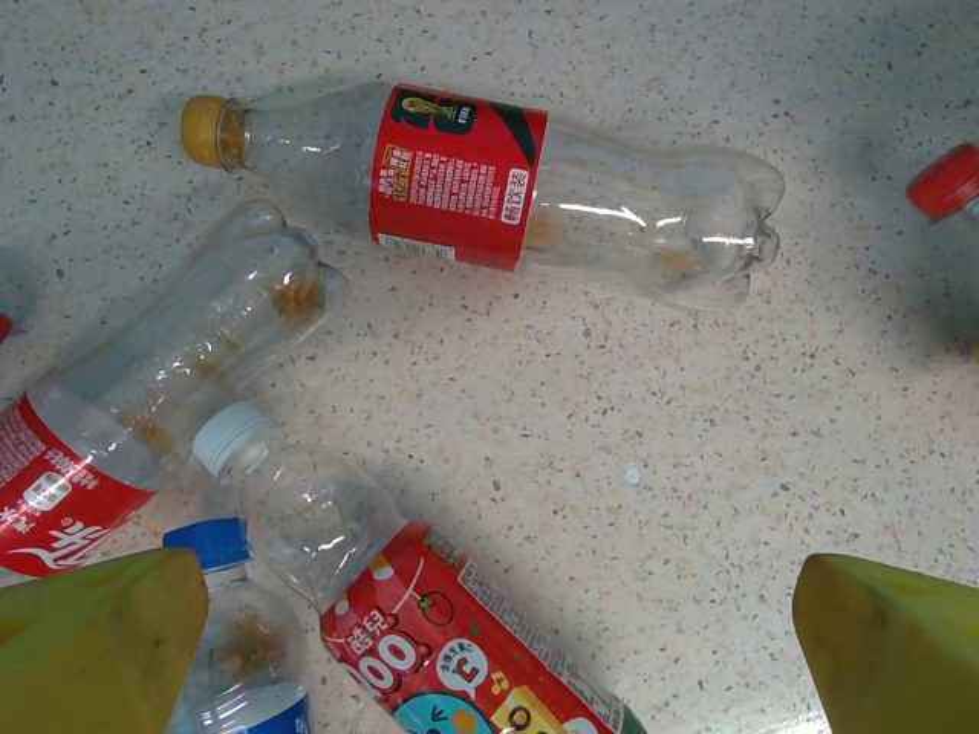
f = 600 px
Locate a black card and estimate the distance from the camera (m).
No black card visible.
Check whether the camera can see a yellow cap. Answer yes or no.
Yes.
